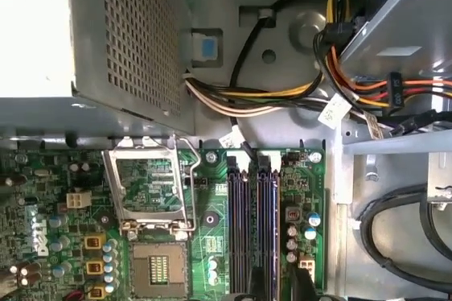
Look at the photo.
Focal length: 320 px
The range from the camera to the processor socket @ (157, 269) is 22.6 centimetres.
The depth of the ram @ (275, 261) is 21.1 centimetres.
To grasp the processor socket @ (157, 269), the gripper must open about 3.9 centimetres.
